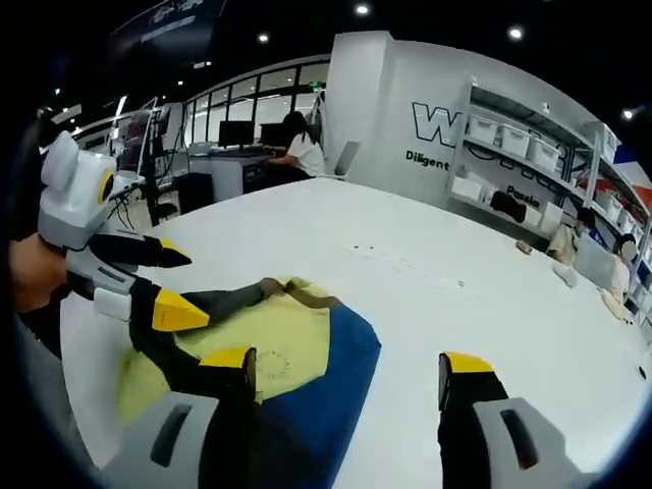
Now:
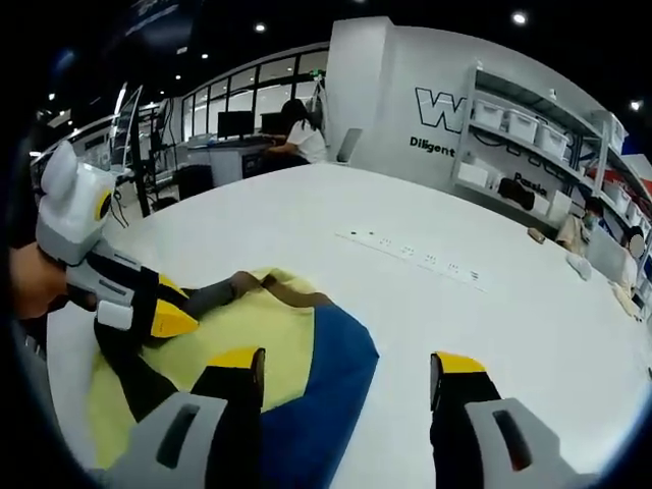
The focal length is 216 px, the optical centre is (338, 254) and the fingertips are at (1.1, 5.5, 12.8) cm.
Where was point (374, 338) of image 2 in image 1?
[377, 333]
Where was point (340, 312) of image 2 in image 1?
[350, 312]
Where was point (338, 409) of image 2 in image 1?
[351, 386]
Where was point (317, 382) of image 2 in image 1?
[333, 366]
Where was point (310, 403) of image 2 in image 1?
[328, 382]
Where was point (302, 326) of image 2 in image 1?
[319, 323]
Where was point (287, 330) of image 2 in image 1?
[307, 326]
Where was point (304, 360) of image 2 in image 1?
[322, 349]
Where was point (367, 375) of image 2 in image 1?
[372, 360]
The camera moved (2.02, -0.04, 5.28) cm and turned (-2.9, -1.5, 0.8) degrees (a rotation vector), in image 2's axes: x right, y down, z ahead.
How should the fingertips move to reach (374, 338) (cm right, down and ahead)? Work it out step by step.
Same point in image 1: (377, 333)
Lens distortion: small
Without the rotation = (377, 333) rotated by (2.9, 1.5, -0.8) degrees = (383, 321)
Shift in y = 321 - 338 = -17 px
Pixels from centre = 321 - 254 = 67 px
Depth = (focal length × move down - pixels from centre × move ahead) / shift = (216 × (-0.04) - 67 × 5.28) / (-17) = (-8.64 - 353.76) / (-17) = -362.4 / (-17) = 21.3 cm
Right of the camera ≈ 3.8 cm
Down from the camera ≈ 8.9 cm
Offset = (right, down, depth) - fingertips = (3.8, 8.9, 21.3) - (1.1, 5.5, 12.8) = (2.7, 3.4, 8.5) cm
Between the fingers? no
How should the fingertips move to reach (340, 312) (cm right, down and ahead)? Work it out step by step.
Same point in image 1: (350, 312)
Lens distortion: small
Without the rotation = (350, 312) rotated by (2.9, 1.5, -0.8) degrees = (356, 300)
Shift in x = 356 - 340 = 16 px
Pixels from centre = 356 - 338 = 18 px
Depth = (focal length × move right - pixels from centre × move ahead) / shift = (216 × 2.02 - 18 × 5.28) / 16 = (436.32 - 95.04) / 16 = 341.28 / 16 = 21.3 cm
Right of the camera = (x - centre x) × depth / focal length = (340 - 338) × 21.3 / 216 = 0.2 cm
Down from the camera = (y - centre y) × depth / focal length = (312 - 254) × 21.3 / 216 = 5.7 cm
Offset = (right, down, depth) - fingertips = (0.2, 5.7, 21.3) - (1.1, 5.5, 12.8) = (-0.9, 0.2, 8.5) cm
Between the fingers? no
